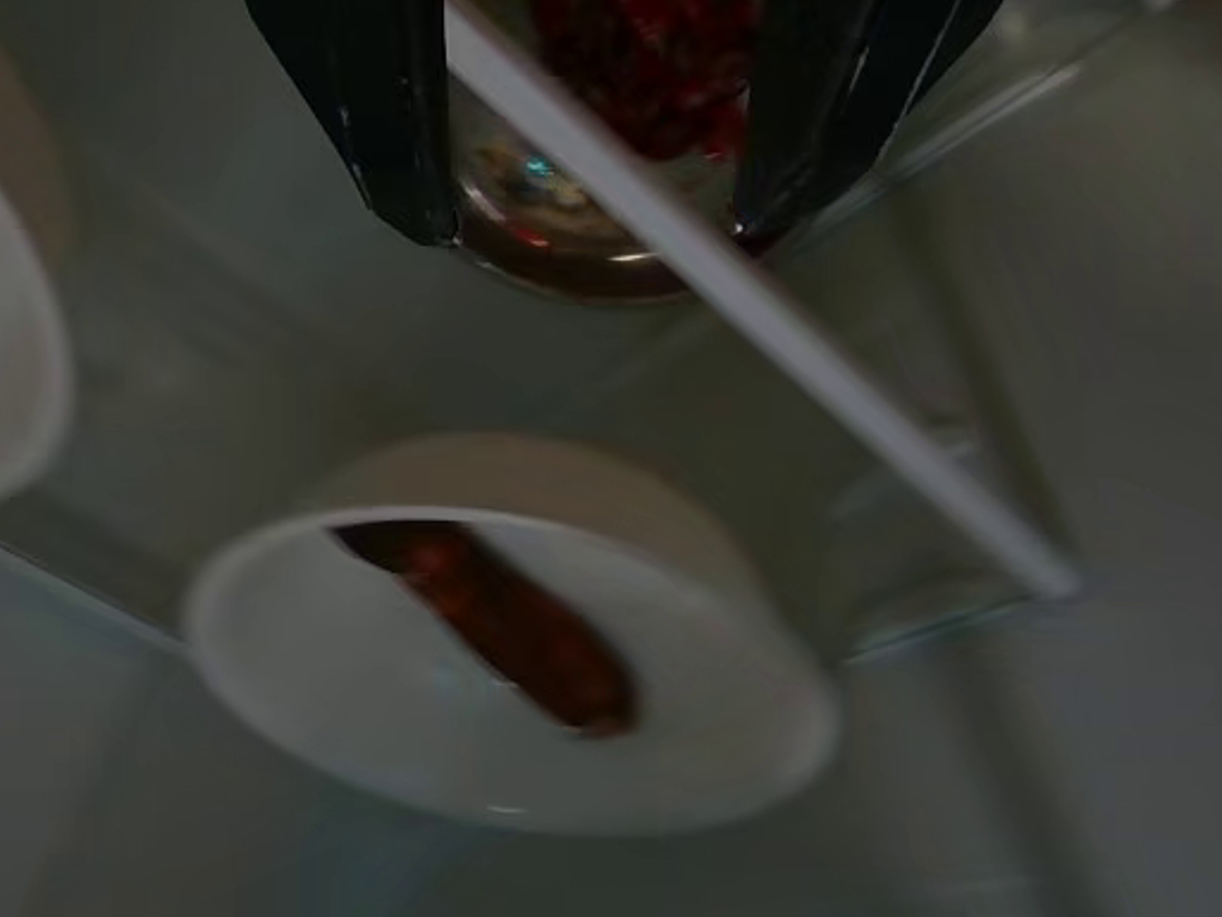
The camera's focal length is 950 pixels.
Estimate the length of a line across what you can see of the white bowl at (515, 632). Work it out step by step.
Physical size ≈ 14.1 cm
Edges: (195, 583), (823, 679)
Size in the image = √((823 − 195)² + (679 − 583)²) = 635 px
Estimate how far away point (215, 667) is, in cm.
24.3
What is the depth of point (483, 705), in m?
0.280
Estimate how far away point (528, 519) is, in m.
0.201
